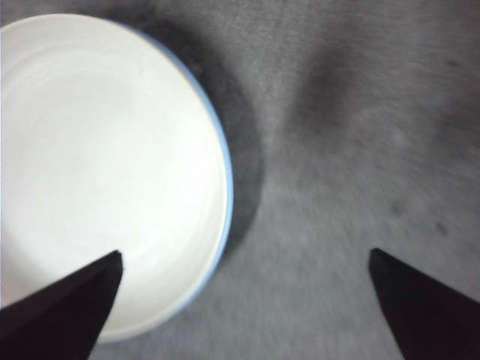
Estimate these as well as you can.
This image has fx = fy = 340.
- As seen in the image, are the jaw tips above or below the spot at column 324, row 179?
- below
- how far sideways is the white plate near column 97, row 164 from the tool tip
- 99 mm left
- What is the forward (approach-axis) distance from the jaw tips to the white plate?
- 109 mm
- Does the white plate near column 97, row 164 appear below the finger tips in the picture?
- no
